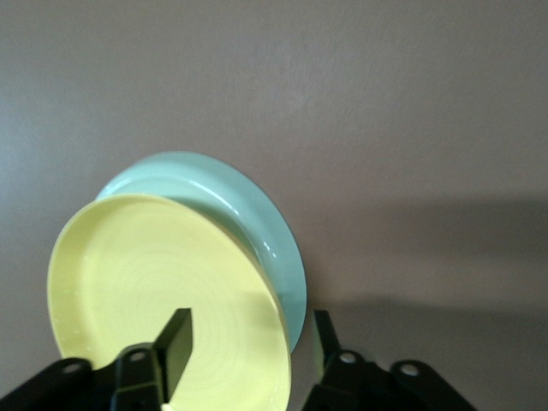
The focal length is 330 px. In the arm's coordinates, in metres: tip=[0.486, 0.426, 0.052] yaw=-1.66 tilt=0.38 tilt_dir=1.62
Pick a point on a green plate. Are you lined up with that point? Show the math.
Green plate: pixel (248, 223)
Spot straight below the gripper: (273, 304)
Error right in the image ≈ -0.023 m
Error up in the image ≈ 0.042 m
Image right, in the arm's axes = (cos(yaw), sin(yaw)) = (cos(-1.66), sin(-1.66)) = (-0.089, -0.996)
Image up, in the arm's axes = (-sin(yaw), cos(yaw)) = (0.996, -0.089)
Move = error right * image right + error up * image up = -0.023 * (-0.089, -0.996) + 0.042 * (0.996, -0.089) = (0.044, 0.019) m
Goal = tip + move = (0.486, 0.426) + (0.044, 0.019) = (0.530, 0.445) m
Distance to move = sqrt(0.044^2 + 0.019^2) = 0.048 m
Lined up (within 0.02 m)? 0.048 >= 0.02, so no
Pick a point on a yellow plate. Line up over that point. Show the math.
Yellow plate: pixel (163, 300)
Spot straight below the gripper: (273, 304)
Error right in the image ≈ -0.087 m
Error up in the image ≈ -0.015 m
Image right, in the arm's axes = (cos(yaw), sin(yaw)) = (cos(-1.66), sin(-1.66)) = (-0.089, -0.996)
Image up, in the arm's axes = (-sin(yaw), cos(yaw)) = (0.996, -0.089)
Move = error right * image right + error up * image up = -0.087 * (-0.089, -0.996) + (-0.015) * (0.996, -0.089) = (-0.007, 0.088) m
Goal = tip + move = (0.486, 0.426) + (-0.007, 0.088) = (0.479, 0.514) m
Distance to move = sqrt((-0.007)^2 + 0.088^2) = 0.088 m
Lined up already (within 0.02 m)? 0.088 >= 0.02, so no
